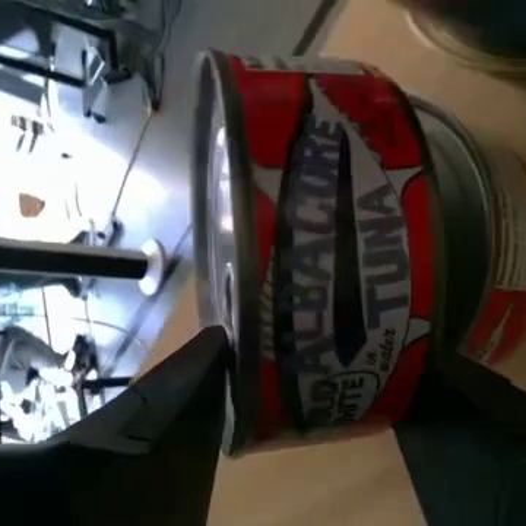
<question>Along the tool's up/down axis, how far is the red tuna can at pixel <330, 250> from the gripper's pointing line, in cm? Answer in JSON. Positive means up.</question>
<answer>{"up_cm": 3.2}</answer>
